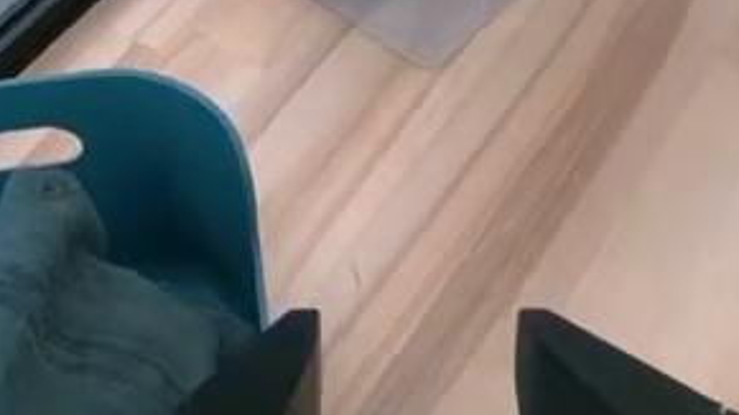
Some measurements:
Between the spot at pixel (x=161, y=44) and the spot at pixel (x=549, y=215), which is nearer the lens? Tell me briefly.
The closer one is the spot at pixel (x=549, y=215).
Between the spot at pixel (x=656, y=324) and the spot at pixel (x=732, y=110), which is nearer the lens? Tell me briefly.
The closer one is the spot at pixel (x=656, y=324).
Between the spot at pixel (x=368, y=263) and the spot at pixel (x=256, y=67), which is nearer the lens? Tell me briefly.
The closer one is the spot at pixel (x=368, y=263).
Depth reading at the spot at pixel (x=584, y=316) in cm? Tell me briefly.
It's 34.6 cm away.
For the log: distance between the spot at pixel (x=732, y=110) and the spot at pixel (x=656, y=324) in cm? Tell me briefly.
About 12.1 cm, straight-line.
